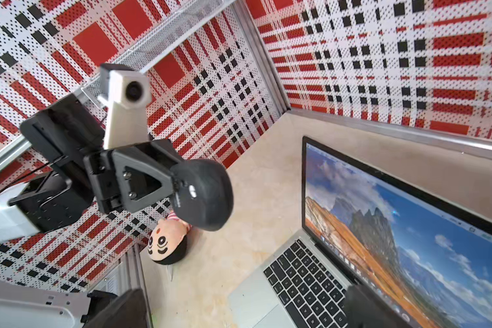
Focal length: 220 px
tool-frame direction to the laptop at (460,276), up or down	down
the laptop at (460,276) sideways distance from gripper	21.1 cm right
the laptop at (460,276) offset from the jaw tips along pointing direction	9.1 cm
